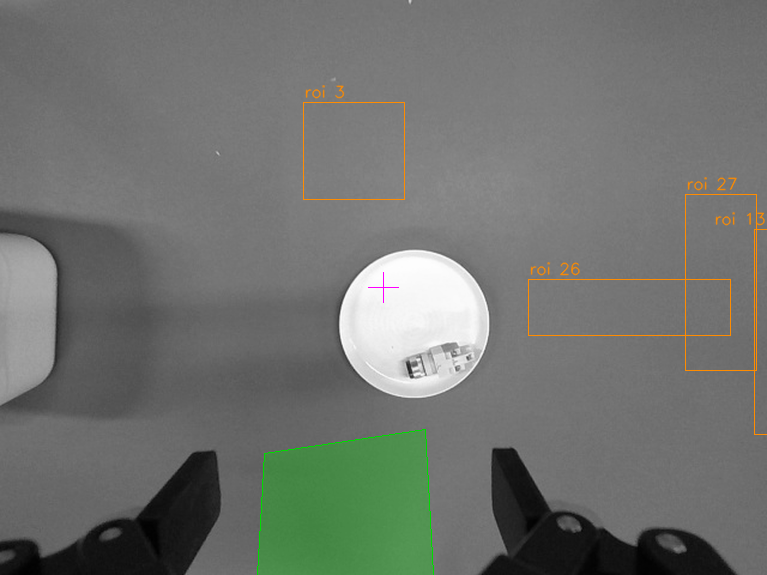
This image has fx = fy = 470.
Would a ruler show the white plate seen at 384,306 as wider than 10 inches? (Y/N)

N

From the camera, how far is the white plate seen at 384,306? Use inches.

The white plate seen at 384,306 appears at a camera distance of 22.8 inches.

